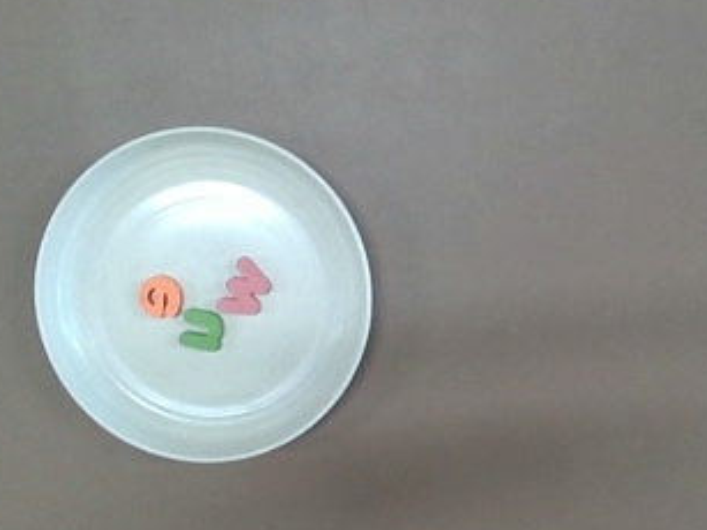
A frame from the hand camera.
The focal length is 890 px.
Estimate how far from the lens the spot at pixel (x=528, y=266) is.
About 53.7 centimeters from the camera.
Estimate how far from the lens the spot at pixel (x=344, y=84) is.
The spot at pixel (x=344, y=84) sits about 53.4 centimeters away.
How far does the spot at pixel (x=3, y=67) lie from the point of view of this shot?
It's about 54.3 centimeters away.
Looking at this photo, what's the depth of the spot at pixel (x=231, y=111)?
Looks like 53.9 centimeters.
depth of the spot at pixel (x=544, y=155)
53.1 centimeters, roughly.
